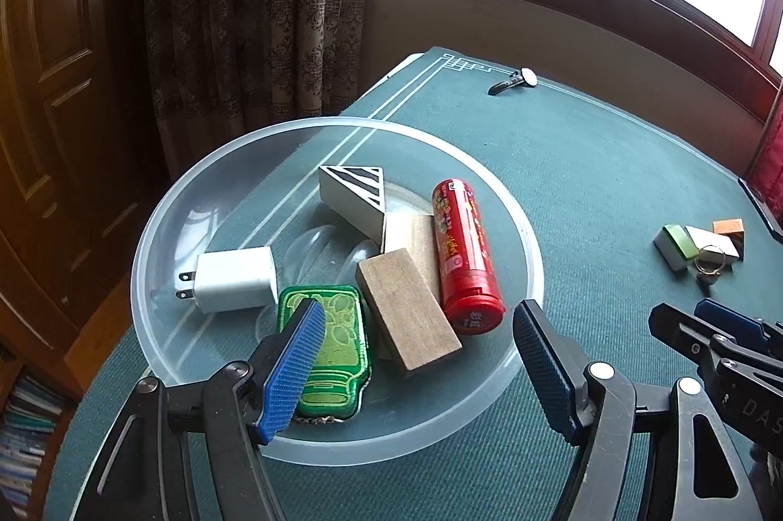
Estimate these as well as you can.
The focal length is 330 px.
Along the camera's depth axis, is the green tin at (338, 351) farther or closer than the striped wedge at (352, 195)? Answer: closer
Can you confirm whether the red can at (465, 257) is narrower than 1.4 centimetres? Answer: no
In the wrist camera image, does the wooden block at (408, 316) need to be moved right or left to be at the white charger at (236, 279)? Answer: left
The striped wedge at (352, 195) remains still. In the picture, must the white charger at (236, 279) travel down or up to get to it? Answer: up
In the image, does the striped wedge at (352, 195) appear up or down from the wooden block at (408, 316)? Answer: up
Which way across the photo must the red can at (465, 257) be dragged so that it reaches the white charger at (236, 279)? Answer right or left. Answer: left
